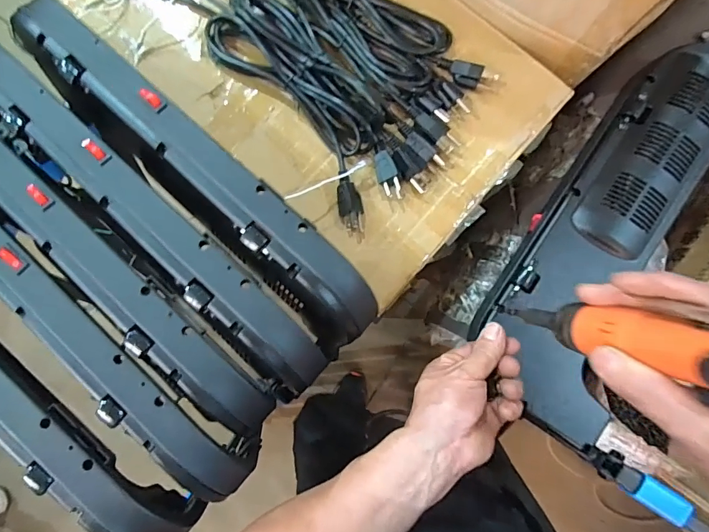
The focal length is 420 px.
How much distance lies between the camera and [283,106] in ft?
1.603

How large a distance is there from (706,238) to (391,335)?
81.2 centimetres

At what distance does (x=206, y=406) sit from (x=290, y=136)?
31.2 centimetres

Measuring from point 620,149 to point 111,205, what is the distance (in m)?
0.552

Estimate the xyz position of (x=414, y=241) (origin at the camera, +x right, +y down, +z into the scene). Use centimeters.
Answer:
(6.3, -2.7, 47.6)

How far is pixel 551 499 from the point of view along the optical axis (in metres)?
1.465

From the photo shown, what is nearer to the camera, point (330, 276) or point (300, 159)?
point (330, 276)

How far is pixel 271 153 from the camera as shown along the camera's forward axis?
47.8 cm

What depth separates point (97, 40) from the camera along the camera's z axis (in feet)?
1.176

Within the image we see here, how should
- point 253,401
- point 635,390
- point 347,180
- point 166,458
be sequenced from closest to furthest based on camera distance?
1. point 635,390
2. point 166,458
3. point 253,401
4. point 347,180

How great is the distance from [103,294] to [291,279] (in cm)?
16.5

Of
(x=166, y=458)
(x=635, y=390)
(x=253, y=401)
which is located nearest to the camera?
(x=635, y=390)

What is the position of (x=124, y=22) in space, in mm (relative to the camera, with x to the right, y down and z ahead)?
(-282, -295, 472)

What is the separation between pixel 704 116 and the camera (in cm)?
52.3

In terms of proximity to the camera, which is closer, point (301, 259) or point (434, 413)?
point (301, 259)

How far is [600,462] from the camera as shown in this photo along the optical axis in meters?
0.488

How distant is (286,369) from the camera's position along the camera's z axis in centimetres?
35.5

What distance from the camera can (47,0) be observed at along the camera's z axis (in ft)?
1.195

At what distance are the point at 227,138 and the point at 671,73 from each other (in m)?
0.524

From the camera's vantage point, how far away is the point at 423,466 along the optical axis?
0.374 meters

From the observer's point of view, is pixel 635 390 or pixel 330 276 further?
pixel 330 276

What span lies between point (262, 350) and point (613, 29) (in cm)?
46.9

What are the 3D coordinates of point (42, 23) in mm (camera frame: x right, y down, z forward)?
(-291, -225, 351)
